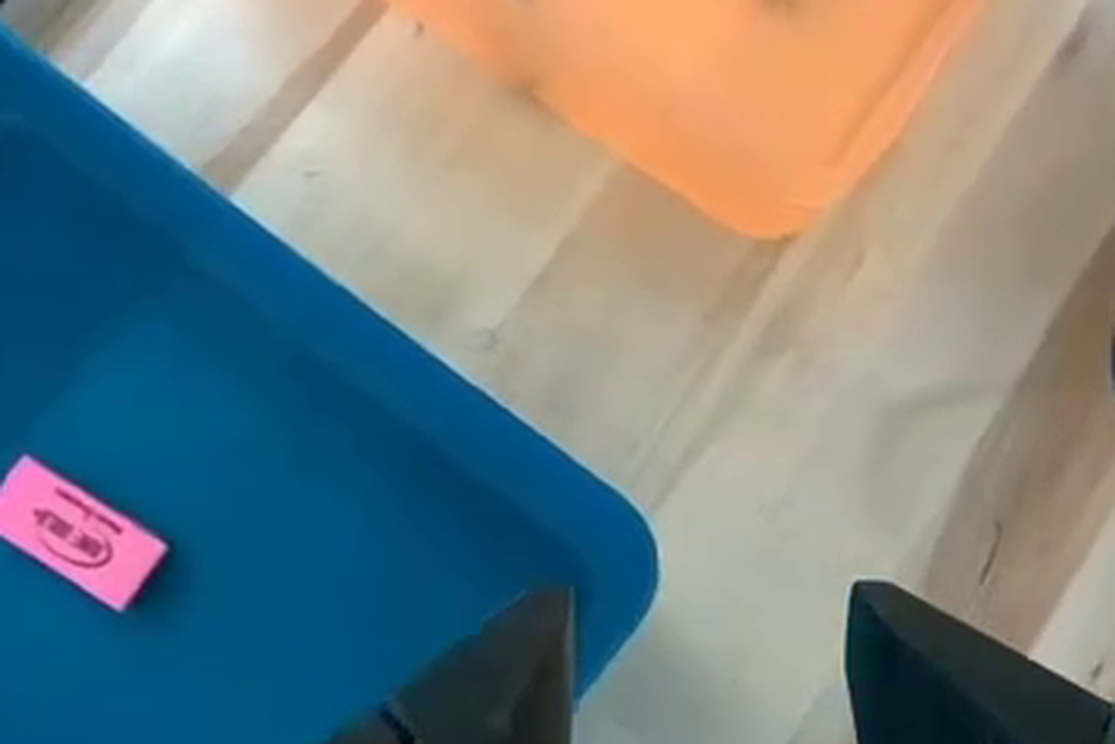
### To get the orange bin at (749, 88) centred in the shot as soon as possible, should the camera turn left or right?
right

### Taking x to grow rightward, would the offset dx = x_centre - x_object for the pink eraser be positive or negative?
positive

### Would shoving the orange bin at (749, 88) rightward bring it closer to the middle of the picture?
no

